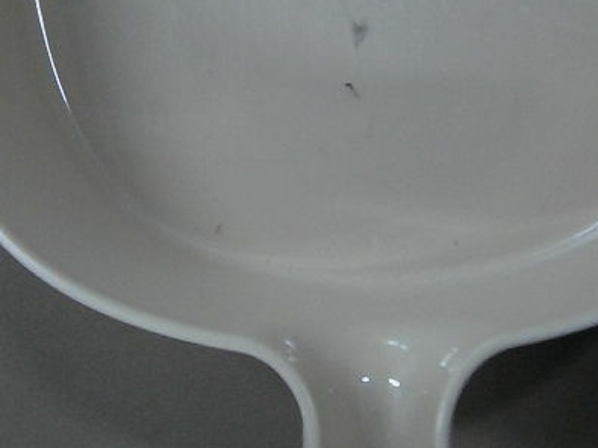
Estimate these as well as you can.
- Guess how far the spot at (91, 111) is from the lens. Reply in plain English.
- Roughly 8.4 in from the viewpoint.
- Check: the spot at (392, 196) nearer than 19 in to camera?
- yep
- I want to know how far the spot at (359, 298) is from the spot at (211, 161). Reply in plain English.
- 2.5 in or so.
- please estimate depth for the spot at (592, 189)
Reply in plain English.
- Estimated at 7.4 in.
- Depth of the spot at (359, 298) from the viewer? Reply in plain English.
- About 6.9 in from the camera.
- Looking at this photo, what's the depth of the spot at (173, 227)? Reply in plain English.
- 8.0 in.
- What is the depth value of the spot at (211, 161)? Reply in plain English.
- The camera is 8.1 in from the spot at (211, 161).
